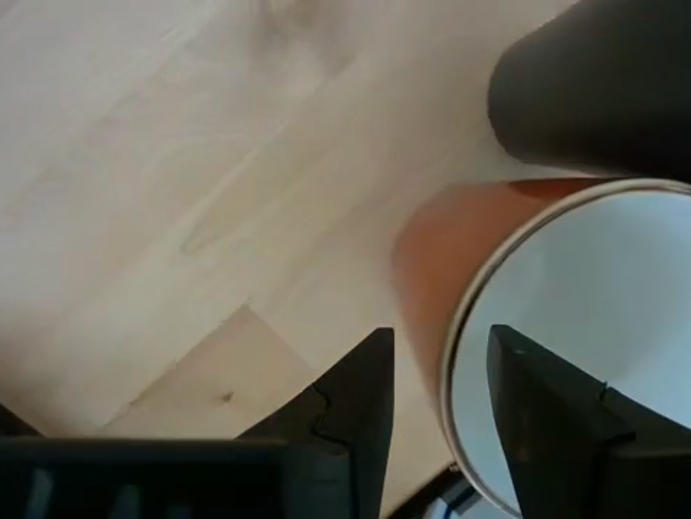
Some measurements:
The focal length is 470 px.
From where the camera sits, does the surface at [127, 362] lie nearer than the black mug near [613, 87]?
1: Yes
2: No

2

In this picture, how far from the camera is the white mug near [629, 332]?
1: 12.7 cm
2: 25.1 cm

1

What is the distance between the camera and the surface at [625, 152]?
1: 63.1 cm
2: 13.9 cm
3: 38.1 cm
4: 23.0 cm

2

i need the depth for the surface at [482, 61]
1: 21.4 cm
2: 13.1 cm
3: 8.0 cm
4: 4.9 cm

1

What is the depth value of the surface at [303, 251]?
1: 37.6 cm
2: 22.5 cm

2

What depth would a depth sensor at the camera report for the surface at [118, 206]?
1: 10.1 cm
2: 21.2 cm
3: 7.0 cm
4: 14.7 cm

2

